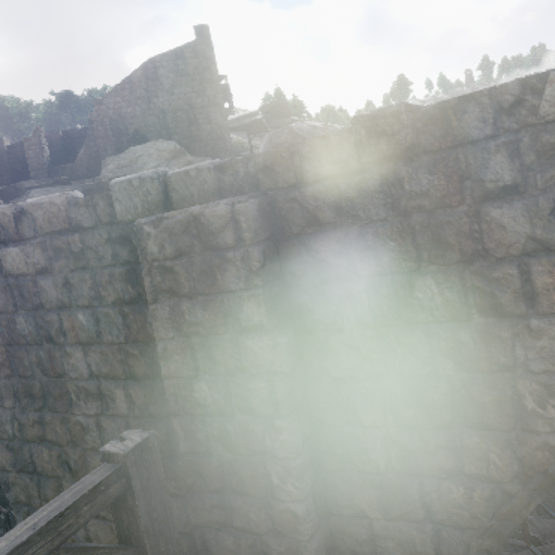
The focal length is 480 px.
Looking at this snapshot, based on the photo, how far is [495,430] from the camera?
3519mm

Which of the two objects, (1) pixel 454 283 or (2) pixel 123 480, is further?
(2) pixel 123 480

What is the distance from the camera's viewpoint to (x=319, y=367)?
422 centimetres

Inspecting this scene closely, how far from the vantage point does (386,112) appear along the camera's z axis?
10.8 ft

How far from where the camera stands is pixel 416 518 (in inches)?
161

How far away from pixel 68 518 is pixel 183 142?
134ft

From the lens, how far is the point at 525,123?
283 centimetres

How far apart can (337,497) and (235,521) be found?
3.08ft

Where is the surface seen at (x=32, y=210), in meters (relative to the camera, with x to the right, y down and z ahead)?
(-2.68, -0.79, 5.70)

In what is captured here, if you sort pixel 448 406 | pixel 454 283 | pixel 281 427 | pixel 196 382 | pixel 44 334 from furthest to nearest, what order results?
pixel 44 334
pixel 196 382
pixel 281 427
pixel 448 406
pixel 454 283

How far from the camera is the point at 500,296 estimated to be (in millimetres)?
3227

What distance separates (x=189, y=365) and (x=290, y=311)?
1044mm

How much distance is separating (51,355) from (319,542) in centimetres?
371

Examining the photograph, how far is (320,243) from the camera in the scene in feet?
12.7

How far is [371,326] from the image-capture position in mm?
3841

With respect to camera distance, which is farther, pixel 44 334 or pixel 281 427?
pixel 44 334

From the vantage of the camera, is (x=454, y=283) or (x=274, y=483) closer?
(x=454, y=283)

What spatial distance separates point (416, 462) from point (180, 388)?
2.15 m

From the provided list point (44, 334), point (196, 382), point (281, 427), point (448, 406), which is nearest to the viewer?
point (448, 406)

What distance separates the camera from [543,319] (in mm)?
3116

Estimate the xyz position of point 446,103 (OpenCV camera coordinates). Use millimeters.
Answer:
(1167, -1198, 3059)

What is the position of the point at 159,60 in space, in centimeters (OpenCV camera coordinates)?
(-993, -1852, 4025)

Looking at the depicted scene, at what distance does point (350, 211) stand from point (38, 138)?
141 feet
